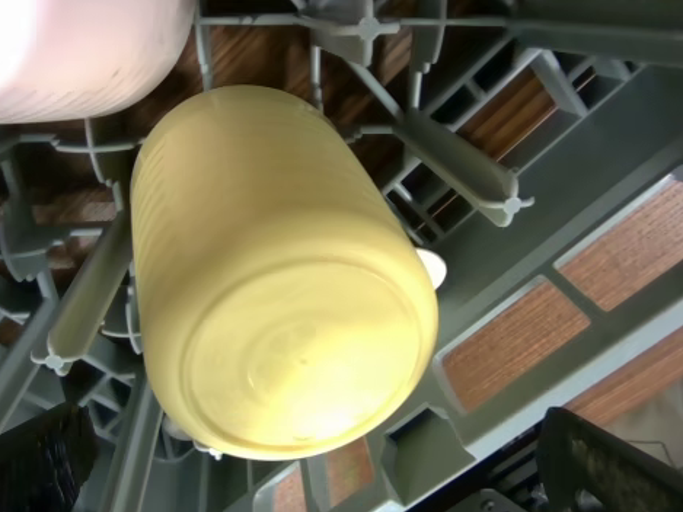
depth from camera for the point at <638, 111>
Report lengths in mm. Approx. 174 millimeters.
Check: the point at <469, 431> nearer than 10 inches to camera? Yes.
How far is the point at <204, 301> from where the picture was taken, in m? Approx. 0.081 meters.
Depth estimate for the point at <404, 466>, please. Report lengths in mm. Approx. 161 millimeters.
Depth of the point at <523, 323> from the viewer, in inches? Approx. 10.3 inches.
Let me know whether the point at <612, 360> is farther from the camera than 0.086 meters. Yes.
